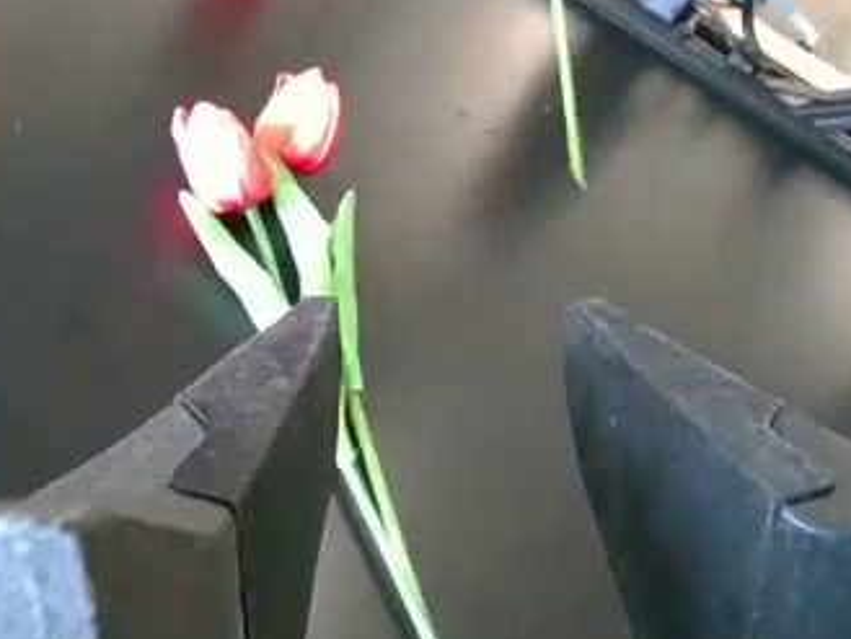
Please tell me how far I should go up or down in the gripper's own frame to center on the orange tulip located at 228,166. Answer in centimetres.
down 4.7 cm
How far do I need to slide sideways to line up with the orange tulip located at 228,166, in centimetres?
left 7.3 cm
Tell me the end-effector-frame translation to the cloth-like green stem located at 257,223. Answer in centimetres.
left 6.4 cm; down 7.3 cm; forward 22.3 cm
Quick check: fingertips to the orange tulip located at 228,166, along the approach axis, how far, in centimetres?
21.9 cm
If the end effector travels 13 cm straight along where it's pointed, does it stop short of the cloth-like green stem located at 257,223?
yes
